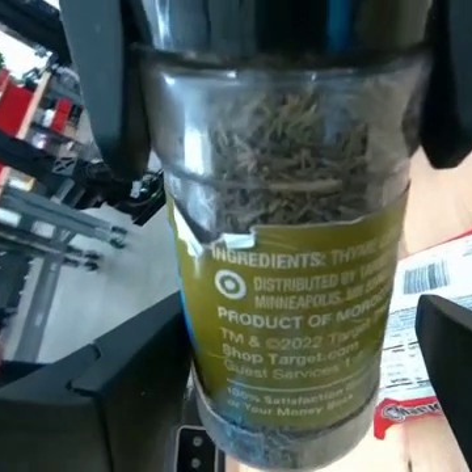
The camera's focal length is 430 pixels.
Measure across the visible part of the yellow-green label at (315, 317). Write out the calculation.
True size ≈ 3.7 cm
Endpoints: (192, 333), (388, 308)
Size in the image = sqrt((388 - 192)^2 + (333 - 308)^2) = 198 px
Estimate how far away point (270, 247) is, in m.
0.062
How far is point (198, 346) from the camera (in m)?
0.083
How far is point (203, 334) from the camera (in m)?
0.079
